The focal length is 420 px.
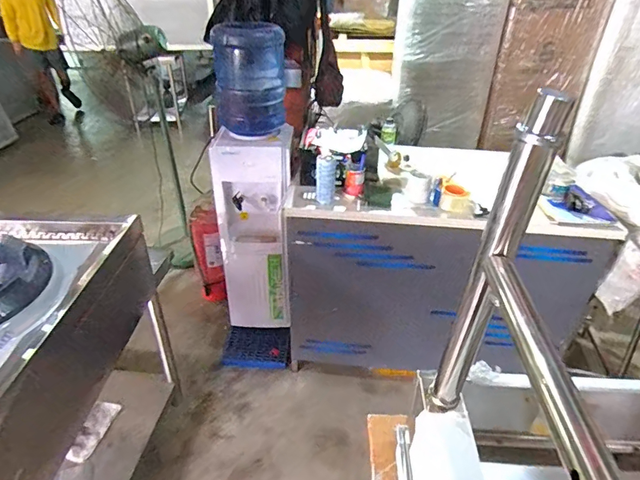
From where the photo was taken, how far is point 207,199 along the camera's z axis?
204.7cm

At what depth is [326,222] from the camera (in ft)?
5.064

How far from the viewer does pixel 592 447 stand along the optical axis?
0.299m

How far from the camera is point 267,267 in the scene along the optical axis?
78.31 inches

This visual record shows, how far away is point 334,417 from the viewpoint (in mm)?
1792

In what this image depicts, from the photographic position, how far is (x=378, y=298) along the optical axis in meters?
1.769

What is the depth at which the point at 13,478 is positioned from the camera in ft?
2.208

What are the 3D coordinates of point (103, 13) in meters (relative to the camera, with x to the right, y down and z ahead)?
(-0.993, -1.040, 1.945)

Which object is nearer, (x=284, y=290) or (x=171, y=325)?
(x=284, y=290)

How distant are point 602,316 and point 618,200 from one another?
750 mm

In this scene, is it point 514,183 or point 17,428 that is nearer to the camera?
point 514,183

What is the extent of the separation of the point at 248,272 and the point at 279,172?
22.77 inches

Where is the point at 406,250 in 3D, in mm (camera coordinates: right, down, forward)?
(325, 40, 1589)

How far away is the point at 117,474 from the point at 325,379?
2.966ft

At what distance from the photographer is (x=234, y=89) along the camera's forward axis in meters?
1.564

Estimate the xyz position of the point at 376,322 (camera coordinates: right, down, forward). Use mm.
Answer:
(246, 362, 1852)

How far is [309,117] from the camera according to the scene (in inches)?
81.78

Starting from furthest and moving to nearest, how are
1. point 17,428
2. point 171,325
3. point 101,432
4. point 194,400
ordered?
point 171,325, point 194,400, point 101,432, point 17,428

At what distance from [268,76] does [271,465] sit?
146.8 cm

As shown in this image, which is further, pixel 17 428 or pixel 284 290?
pixel 284 290

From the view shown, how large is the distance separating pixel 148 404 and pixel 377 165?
129.5 centimetres

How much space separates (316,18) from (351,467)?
185.8 cm

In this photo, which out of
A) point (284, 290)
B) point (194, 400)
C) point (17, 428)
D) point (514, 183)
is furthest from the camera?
point (284, 290)
